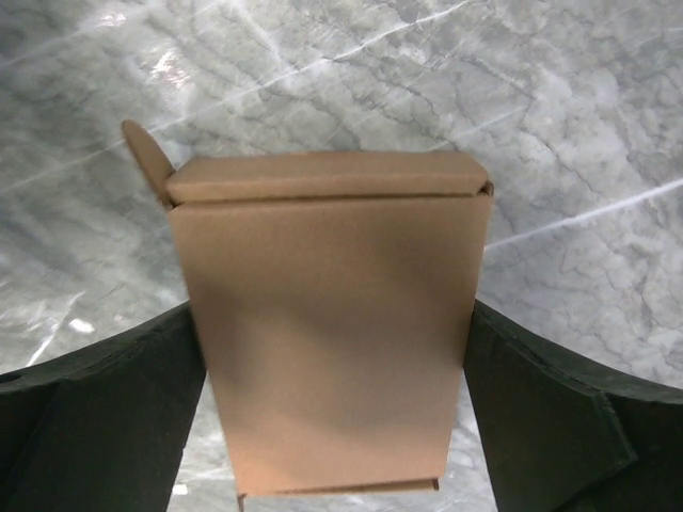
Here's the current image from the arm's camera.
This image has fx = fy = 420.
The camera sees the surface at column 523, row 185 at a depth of 13.4 centimetres.
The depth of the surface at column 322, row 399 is 14.3 centimetres.
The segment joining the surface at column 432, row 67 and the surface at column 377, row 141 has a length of 2.5 centimetres.
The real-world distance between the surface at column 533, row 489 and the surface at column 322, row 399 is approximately 7.3 centimetres.
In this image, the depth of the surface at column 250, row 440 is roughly 15.3 centimetres.
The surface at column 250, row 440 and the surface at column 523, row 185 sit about 13.1 centimetres from each other.
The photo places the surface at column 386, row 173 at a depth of 10.9 centimetres.
